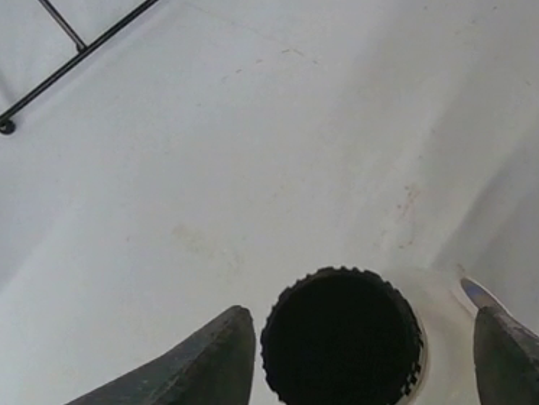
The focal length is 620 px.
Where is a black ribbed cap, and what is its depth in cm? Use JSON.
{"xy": [343, 347], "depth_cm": 11.1}
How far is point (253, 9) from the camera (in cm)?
43.9
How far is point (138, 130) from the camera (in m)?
0.426
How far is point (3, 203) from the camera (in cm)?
42.7
